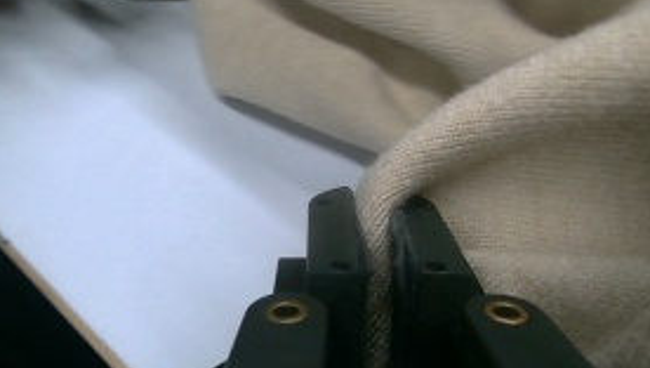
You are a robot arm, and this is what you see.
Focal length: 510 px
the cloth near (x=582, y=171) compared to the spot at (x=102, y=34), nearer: The cloth near (x=582, y=171).
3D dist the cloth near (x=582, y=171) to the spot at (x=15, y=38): 27 centimetres.
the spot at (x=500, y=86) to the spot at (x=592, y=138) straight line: 2 centimetres.
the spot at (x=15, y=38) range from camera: 26 centimetres.
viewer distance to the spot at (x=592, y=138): 9 centimetres.
